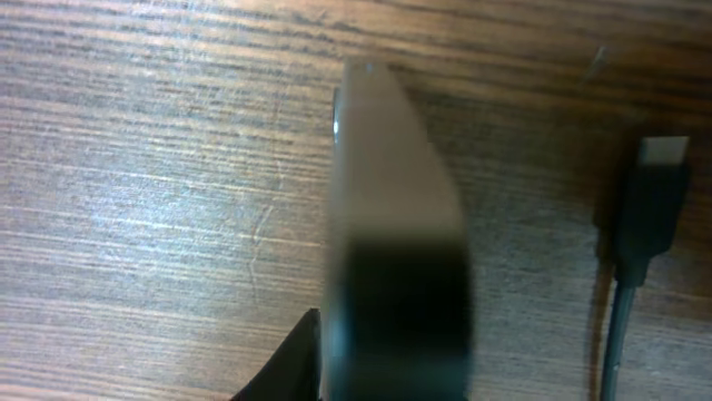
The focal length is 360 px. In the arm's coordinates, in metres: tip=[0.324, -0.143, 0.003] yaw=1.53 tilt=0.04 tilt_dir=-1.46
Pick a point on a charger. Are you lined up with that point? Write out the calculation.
Charger: at (653, 206)
Going straight down, the gripper lands at: (355, 288)
Gap right in the image ≈ 0.072 m
Gap up in the image ≈ 0.034 m
Image right, in the arm's axes = (cos(yaw), sin(yaw)) = (cos(1.53), sin(1.53)) = (0.041, 0.999)
Image up, in the arm's axes = (-sin(yaw), cos(yaw)) = (-0.999, 0.041)
Move = gap right × image right + gap up × image up = 0.072 × (0.041, 0.999) + 0.034 × (-0.999, 0.041) = (-0.031, 0.073) m
Target = tip + move = (0.324, -0.143) + (-0.031, 0.073) = (0.293, -0.070) m
Length of the move = √((-0.031)² + 0.073²) = 0.079 m
Lined up (within 0.02 m)? 0.079 ≥ 0.02, so no
